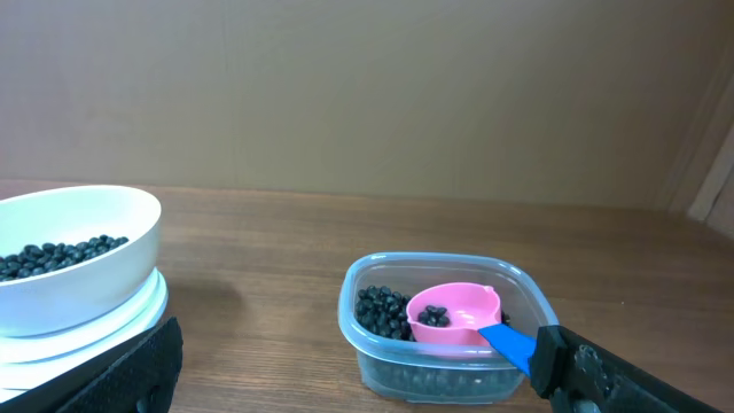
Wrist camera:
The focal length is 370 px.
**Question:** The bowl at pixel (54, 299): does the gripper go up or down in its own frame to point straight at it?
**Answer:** In the gripper's frame, the vertical direction toward the bowl at pixel (54, 299) is down.

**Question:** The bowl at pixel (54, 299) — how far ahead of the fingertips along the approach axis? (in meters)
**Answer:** The forward distance from the fingertips along the tool axis to the bowl at pixel (54, 299) is 0.133 m.

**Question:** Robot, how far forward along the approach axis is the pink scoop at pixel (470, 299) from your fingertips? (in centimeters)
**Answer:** Measured along the approach axis, the fingertips are short of the pink scoop at pixel (470, 299) by 18.7 cm.

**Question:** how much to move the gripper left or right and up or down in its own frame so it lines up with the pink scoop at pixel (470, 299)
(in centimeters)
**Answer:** Aligning the claw with the pink scoop at pixel (470, 299) in the gripper's own frame takes 9.2 cm to the right and 13.6 cm down.

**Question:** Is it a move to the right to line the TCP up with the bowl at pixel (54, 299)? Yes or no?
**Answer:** no

